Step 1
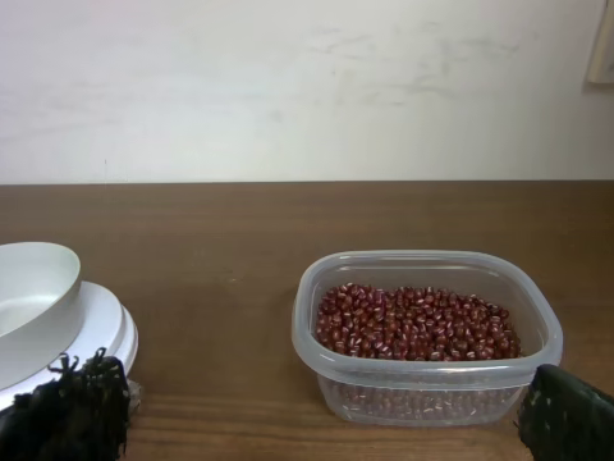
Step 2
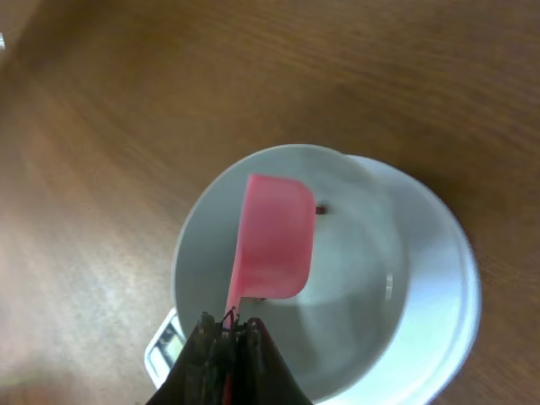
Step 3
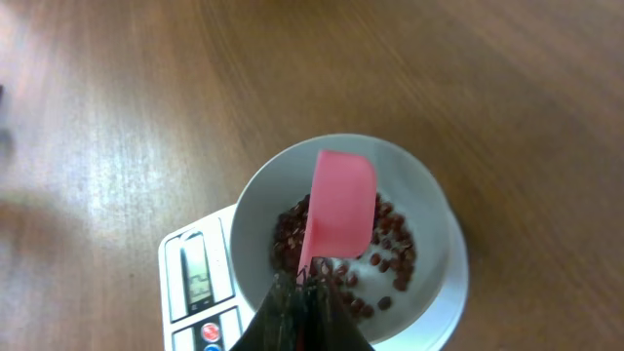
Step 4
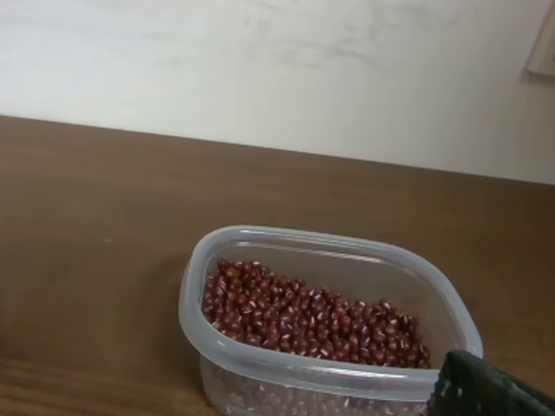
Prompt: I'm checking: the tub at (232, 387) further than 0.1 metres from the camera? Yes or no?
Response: yes

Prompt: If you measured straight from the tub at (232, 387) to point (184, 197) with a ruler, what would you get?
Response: Going straight from the tub at (232, 387) to point (184, 197) covers 0.265 metres.

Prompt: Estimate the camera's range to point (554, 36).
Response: From the lens, point (554, 36) is about 0.567 metres away.

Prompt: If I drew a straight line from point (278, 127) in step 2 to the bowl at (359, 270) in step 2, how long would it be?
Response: Point (278, 127) in step 2 and the bowl at (359, 270) in step 2 sit about 0.153 metres from each other.

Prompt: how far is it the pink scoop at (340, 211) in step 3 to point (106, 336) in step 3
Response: The pink scoop at (340, 211) in step 3 and point (106, 336) in step 3 are 0.255 metres apart.

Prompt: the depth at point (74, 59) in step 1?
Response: From the lens, point (74, 59) in step 1 is about 0.571 metres away.

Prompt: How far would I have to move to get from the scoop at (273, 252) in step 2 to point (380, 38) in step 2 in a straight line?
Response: Measured point to point, the scoop at (273, 252) in step 2 and point (380, 38) in step 2 are 0.239 metres apart.

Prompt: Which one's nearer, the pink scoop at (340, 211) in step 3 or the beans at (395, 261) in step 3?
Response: Comparing how far the pink scoop at (340, 211) in step 3 and the beans at (395, 261) in step 3 are from the camera, the nearer is the pink scoop.

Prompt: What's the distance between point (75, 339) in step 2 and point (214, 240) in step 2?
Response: The 3D distance between point (75, 339) in step 2 and point (214, 240) in step 2 comes to 0.238 metres.

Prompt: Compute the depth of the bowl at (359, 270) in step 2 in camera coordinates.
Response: The distance between the lens and the bowl at (359, 270) in step 2 is 0.195 metres.

